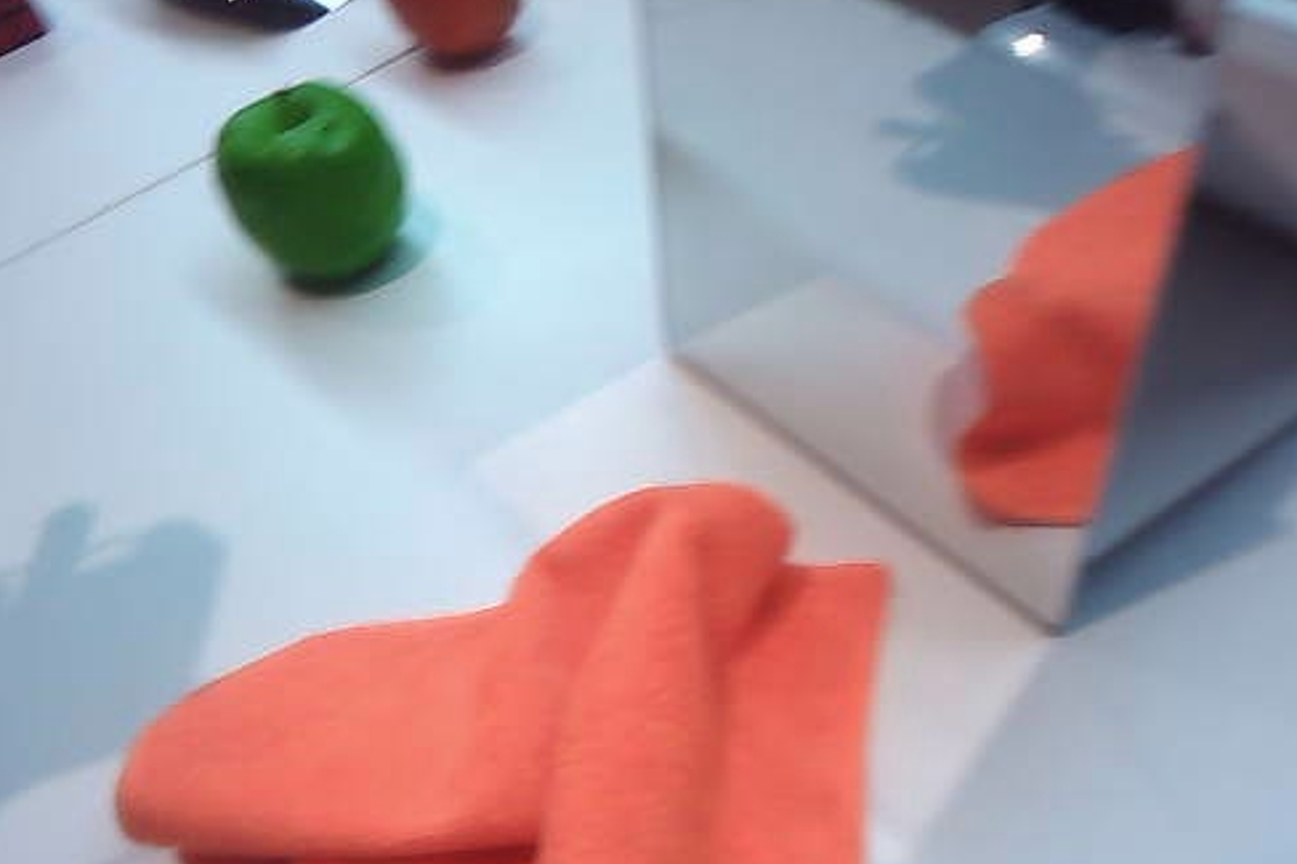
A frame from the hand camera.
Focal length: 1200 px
From the image, the width of the green apple at 309,166 is estimated at seven centimetres.
The green apple at 309,166 appears at a camera distance of forty-nine centimetres.
From the green apple at 309,166 to the cloth at 586,782 it is thirty-one centimetres.
